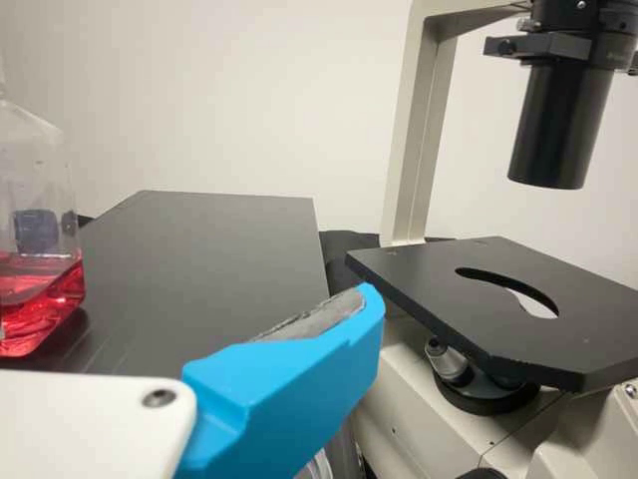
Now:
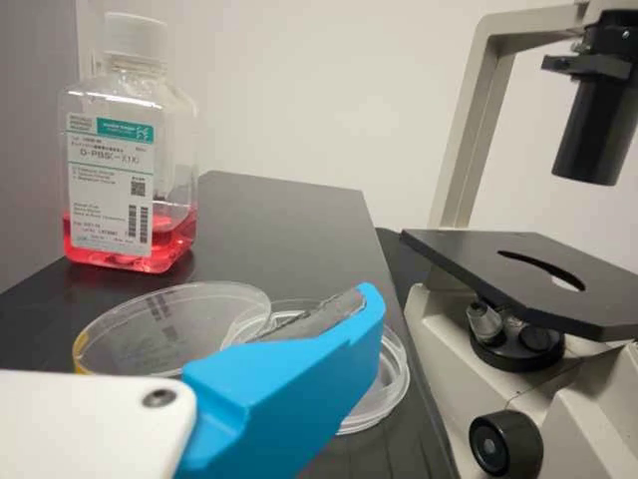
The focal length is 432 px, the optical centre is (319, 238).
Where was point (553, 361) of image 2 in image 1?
[528, 399]
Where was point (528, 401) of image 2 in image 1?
[504, 455]
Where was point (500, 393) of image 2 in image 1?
[472, 446]
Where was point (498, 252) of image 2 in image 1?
[457, 271]
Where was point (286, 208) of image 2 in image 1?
[220, 231]
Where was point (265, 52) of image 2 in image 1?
[202, 52]
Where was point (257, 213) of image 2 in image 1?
[183, 242]
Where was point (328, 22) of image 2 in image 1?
[266, 16]
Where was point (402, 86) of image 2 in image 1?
[351, 79]
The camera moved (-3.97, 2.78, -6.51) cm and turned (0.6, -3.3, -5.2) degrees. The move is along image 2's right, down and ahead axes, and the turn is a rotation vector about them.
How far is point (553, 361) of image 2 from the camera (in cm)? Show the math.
Same point in image 1: (528, 399)
Lens distortion: small
With the camera's turn undone = (528, 399) rotated by (-0.6, 3.3, 5.2) degrees = (544, 429)
Disparity in y = 429 - 361 = 68 px
Pixels from centre = 429 - 238 = 191 px
Depth = (focal length * move down - pixels from centre * move ahead) / disparity = (432 * 2.78 - 191 * (-6.51)) / 68 = (1200.96 - (-1243.41)) / 68 = 2444.37 / 68 = 35.9 cm
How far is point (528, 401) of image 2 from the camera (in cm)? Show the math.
Same point in image 1: (504, 455)
Lens distortion: small
With the camera's turn undone = (504, 455) rotated by (-0.6, 3.3, 5.2) degrees = (514, 484)
Disparity in y = 484 - 401 = 83 px
Pixels from centre = 484 - 238 = 246 px
Depth = (focal length * move down - pixels from centre * move ahead) / disparity = (432 * 2.78 - 246 * (-6.51)) / 83 = (1200.96 - (-1601.46)) / 83 = 2802.42 / 83 = 33.8 cm
